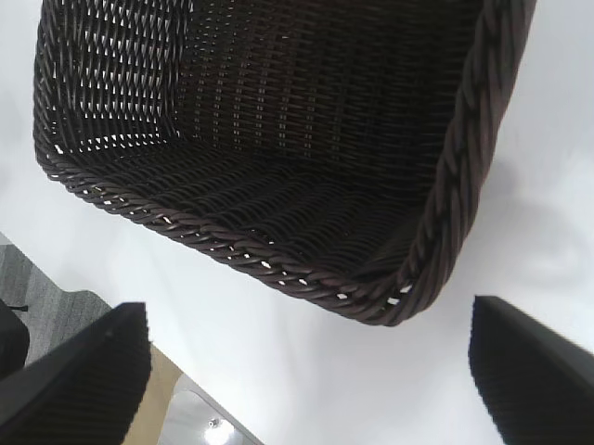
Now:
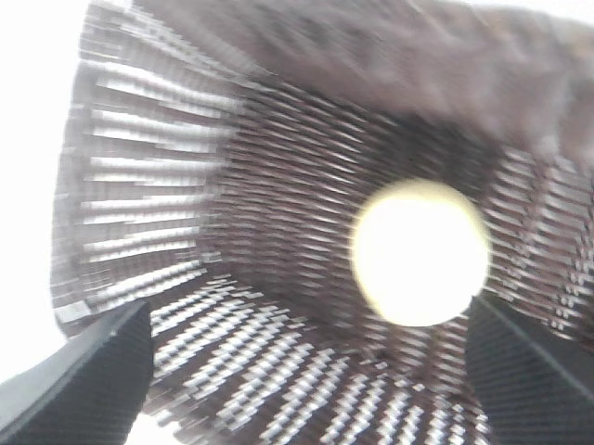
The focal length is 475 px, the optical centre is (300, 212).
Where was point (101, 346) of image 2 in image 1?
on the gripper
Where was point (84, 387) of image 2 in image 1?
on the gripper
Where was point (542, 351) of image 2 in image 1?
on the gripper
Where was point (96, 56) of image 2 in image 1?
out of view
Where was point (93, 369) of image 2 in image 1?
on the gripper
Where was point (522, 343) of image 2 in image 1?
on the gripper
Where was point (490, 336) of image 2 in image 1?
on the gripper
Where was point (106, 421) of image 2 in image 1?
on the gripper
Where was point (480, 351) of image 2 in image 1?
on the gripper
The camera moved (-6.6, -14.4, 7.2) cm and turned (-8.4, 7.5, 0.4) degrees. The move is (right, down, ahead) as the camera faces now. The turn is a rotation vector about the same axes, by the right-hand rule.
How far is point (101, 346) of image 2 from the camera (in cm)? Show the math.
Match in image 1: it moves with the camera, so can't triangulate
Depth by eye ≈ 9.4 cm
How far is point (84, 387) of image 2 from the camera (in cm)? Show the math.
Match in image 1: it moves with the camera, so can't triangulate
Depth by eye ≈ 8.6 cm
